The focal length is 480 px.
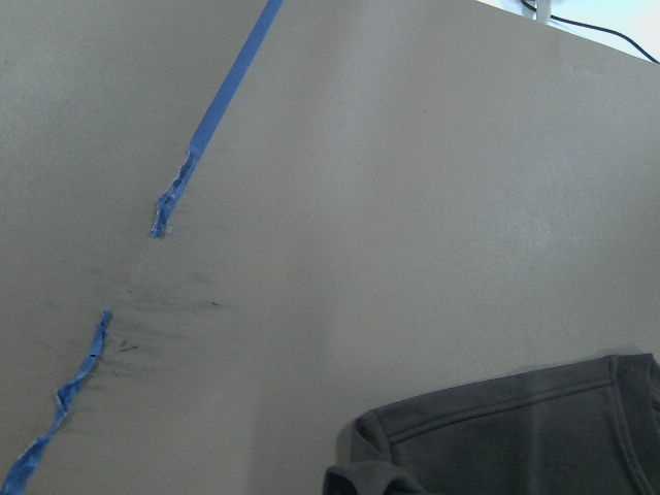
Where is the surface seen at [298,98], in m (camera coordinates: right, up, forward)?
(-0.020, 0.096, 0.302)

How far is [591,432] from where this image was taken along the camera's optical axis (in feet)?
0.794

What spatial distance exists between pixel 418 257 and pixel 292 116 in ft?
0.382

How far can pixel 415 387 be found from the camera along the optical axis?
0.242m

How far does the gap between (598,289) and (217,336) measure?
8.47 inches

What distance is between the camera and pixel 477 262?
273mm

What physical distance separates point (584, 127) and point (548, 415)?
0.637ft

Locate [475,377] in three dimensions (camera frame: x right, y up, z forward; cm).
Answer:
(7.5, -6.6, 24.7)

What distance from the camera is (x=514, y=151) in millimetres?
307

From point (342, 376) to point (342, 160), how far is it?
0.127 m

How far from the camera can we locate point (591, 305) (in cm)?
27.1

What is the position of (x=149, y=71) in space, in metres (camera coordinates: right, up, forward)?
(-0.112, 0.110, 0.296)

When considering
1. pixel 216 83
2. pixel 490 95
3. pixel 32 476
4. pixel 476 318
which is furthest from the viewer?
pixel 490 95

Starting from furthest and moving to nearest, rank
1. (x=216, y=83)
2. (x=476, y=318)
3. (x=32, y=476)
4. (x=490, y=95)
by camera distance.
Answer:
1. (x=490, y=95)
2. (x=216, y=83)
3. (x=476, y=318)
4. (x=32, y=476)

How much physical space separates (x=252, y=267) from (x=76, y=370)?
0.096 m

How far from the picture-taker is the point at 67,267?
24.3 centimetres

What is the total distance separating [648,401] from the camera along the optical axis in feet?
0.823

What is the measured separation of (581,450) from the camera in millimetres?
238

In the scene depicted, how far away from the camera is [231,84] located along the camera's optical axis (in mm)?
300

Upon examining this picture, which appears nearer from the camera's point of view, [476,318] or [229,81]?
[476,318]

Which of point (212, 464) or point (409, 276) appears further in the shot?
point (409, 276)

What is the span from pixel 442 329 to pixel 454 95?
160mm

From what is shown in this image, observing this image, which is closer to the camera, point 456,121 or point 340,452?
point 340,452
